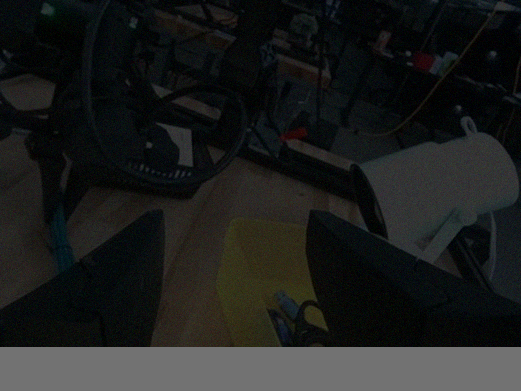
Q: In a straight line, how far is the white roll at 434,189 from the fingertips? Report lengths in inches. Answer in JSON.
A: {"result_in": 16.0}
